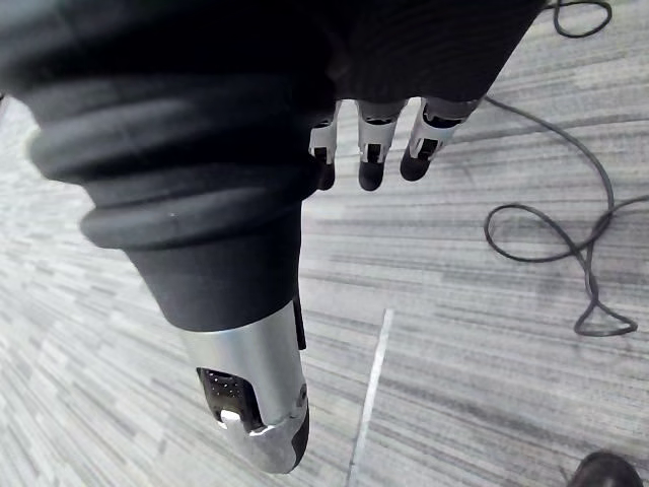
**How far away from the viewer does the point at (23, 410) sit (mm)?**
Maybe 1203 mm.

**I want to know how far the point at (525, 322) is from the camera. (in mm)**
About 430 mm from the camera.

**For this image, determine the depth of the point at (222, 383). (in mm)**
It's roughly 70 mm from the lens.

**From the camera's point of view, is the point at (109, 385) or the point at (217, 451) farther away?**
the point at (109, 385)

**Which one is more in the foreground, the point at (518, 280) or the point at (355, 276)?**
That's the point at (518, 280).

